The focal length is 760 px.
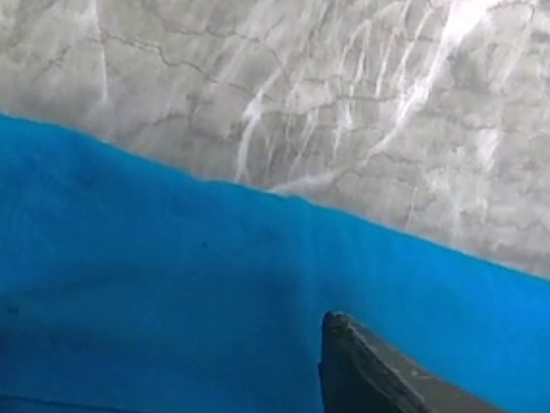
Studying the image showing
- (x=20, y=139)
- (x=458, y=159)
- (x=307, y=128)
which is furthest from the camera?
(x=458, y=159)

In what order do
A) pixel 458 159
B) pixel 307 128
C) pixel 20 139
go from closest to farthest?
pixel 20 139 < pixel 307 128 < pixel 458 159

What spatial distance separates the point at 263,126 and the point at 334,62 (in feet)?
0.08

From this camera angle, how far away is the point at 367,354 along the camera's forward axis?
4.75 inches

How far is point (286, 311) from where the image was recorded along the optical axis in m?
0.17

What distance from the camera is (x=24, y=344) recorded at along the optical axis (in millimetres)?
147

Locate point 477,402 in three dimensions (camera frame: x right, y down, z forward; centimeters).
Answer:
(2.6, 2.6, 10.1)

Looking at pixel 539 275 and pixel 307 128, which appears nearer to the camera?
pixel 307 128

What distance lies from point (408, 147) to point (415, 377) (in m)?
0.10

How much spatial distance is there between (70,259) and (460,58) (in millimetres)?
117

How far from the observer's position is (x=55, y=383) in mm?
151

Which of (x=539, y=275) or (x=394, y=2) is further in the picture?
(x=539, y=275)

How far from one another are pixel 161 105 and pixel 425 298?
0.256 feet

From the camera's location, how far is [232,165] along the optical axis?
178 millimetres

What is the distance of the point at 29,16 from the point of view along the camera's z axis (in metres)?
0.15

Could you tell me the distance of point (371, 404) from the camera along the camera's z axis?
0.11 metres

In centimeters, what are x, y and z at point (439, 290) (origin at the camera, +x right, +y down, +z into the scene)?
(3.9, 2.1, 18.8)

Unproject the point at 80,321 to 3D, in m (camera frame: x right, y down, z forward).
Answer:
(-0.039, 0.023, 0.149)

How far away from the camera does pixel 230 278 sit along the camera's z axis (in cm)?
15.9

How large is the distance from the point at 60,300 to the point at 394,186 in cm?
9.3

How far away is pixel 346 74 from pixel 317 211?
1.53 inches

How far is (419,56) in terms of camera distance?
199mm
